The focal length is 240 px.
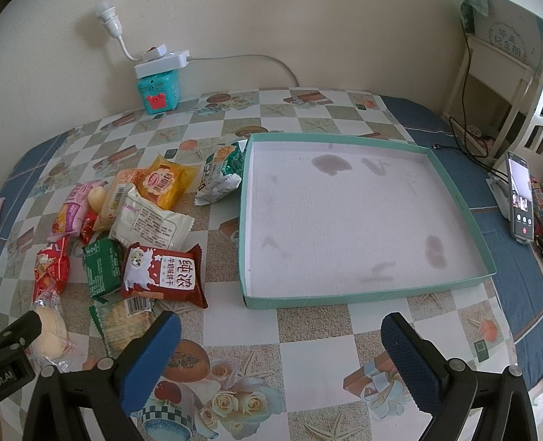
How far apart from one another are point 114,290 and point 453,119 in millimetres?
800

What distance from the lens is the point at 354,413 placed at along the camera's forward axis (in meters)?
0.140

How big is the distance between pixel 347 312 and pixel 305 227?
0.100 metres

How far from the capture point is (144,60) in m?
0.362

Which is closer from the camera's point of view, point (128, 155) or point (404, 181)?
point (404, 181)

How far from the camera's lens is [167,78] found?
1.298 feet

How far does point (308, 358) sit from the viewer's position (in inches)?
6.94

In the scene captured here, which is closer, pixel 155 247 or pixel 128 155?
pixel 155 247

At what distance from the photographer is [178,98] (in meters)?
0.471

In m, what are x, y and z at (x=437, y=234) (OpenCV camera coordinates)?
(0.211, 0.013, 0.254)

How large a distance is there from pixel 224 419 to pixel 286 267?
0.152m

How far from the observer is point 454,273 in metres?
0.221

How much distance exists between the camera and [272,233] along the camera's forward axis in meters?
0.252

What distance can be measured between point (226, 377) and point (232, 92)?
1.737ft

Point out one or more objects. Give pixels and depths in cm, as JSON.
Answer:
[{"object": "tray", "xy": [467, 216], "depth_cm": 24.9}]

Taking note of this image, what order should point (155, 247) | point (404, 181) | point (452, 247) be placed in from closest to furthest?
1. point (155, 247)
2. point (452, 247)
3. point (404, 181)

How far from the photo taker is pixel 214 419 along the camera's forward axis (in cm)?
14.0

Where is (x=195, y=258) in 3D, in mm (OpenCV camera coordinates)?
(-72, 35, 216)
